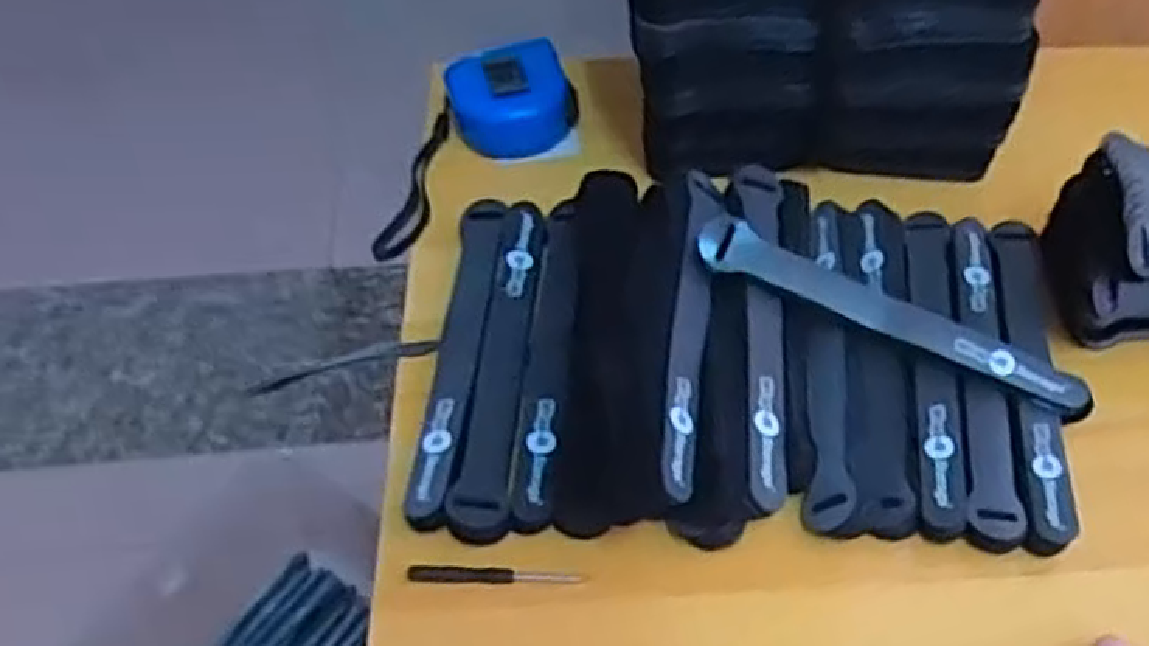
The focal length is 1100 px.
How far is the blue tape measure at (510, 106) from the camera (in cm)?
64.7
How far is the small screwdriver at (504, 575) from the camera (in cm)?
48.6
